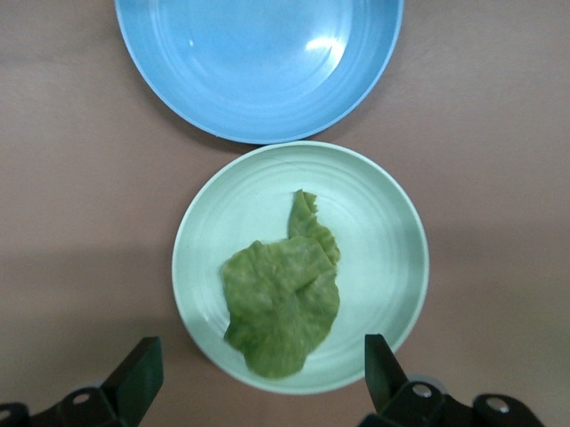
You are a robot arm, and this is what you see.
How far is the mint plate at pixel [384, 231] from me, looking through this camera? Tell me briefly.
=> Looking through the camera, the mint plate at pixel [384, 231] is about 27.8 cm away.
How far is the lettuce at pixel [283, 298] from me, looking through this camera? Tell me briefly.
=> Looking through the camera, the lettuce at pixel [283, 298] is about 26.8 cm away.
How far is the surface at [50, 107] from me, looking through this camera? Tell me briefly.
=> Looking through the camera, the surface at [50, 107] is about 26.7 cm away.
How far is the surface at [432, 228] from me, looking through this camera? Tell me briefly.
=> Looking through the camera, the surface at [432, 228] is about 29.5 cm away.
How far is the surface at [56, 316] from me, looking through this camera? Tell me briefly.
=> Looking through the camera, the surface at [56, 316] is about 29.1 cm away.
